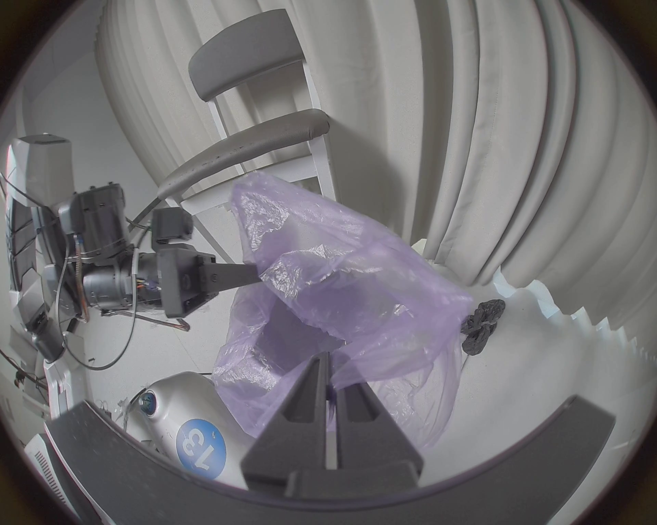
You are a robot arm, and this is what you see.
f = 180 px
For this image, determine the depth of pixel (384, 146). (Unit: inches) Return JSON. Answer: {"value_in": 16.4}
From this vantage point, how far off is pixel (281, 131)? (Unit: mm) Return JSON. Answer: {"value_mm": 223}
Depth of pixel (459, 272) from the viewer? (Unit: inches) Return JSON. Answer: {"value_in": 17.5}
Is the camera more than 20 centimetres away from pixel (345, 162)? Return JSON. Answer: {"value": true}
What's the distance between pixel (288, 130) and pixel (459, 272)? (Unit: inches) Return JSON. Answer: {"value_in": 21.4}
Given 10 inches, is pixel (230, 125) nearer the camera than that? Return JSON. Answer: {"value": false}
